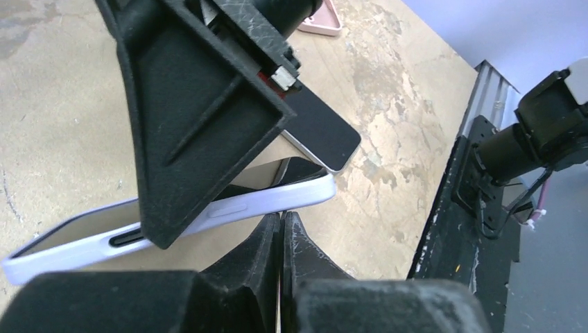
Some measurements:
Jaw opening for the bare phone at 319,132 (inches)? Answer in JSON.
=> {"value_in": 3.3}
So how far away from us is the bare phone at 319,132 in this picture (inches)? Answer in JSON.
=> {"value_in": 12.0}
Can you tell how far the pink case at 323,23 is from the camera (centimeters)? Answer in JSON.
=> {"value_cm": 40.5}
